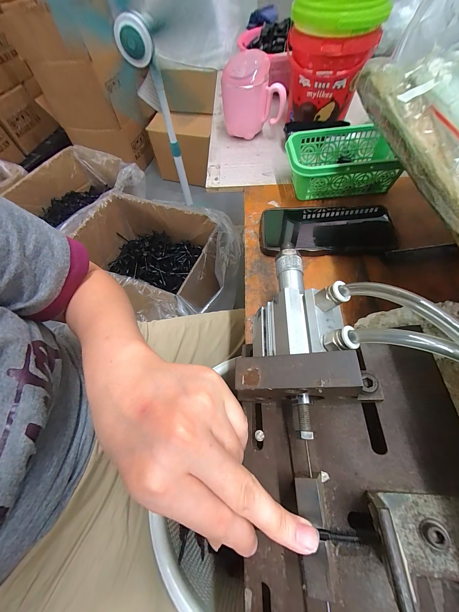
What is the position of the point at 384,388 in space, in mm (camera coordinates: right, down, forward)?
(114, 61, 172)

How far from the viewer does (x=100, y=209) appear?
2.586 ft

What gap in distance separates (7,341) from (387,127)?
370mm

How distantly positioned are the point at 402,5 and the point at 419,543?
96.5 cm

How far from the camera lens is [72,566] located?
263 mm

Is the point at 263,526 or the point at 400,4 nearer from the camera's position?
the point at 263,526

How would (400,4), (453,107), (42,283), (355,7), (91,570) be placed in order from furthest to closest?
(400,4) > (355,7) > (91,570) > (42,283) > (453,107)

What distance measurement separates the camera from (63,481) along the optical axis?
25.9 centimetres

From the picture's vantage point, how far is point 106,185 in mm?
1110

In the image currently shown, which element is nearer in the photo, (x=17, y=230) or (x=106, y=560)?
(x=17, y=230)

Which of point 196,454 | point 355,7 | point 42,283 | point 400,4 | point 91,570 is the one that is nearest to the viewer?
point 196,454

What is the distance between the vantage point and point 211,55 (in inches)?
38.22

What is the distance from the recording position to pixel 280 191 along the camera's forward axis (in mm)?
368

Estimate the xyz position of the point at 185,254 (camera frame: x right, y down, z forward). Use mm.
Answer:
(-160, -188, 847)

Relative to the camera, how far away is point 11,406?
18.8cm

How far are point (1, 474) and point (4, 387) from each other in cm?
6.2

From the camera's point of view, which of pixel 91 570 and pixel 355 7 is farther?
pixel 355 7

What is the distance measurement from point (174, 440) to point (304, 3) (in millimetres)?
539

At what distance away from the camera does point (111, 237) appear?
0.881 metres

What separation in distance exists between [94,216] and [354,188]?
2.583 ft

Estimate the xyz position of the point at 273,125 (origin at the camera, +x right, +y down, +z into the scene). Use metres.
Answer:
(0.085, -0.348, 0.451)

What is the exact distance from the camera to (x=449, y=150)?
0.155m

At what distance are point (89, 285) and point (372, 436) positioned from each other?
295 millimetres
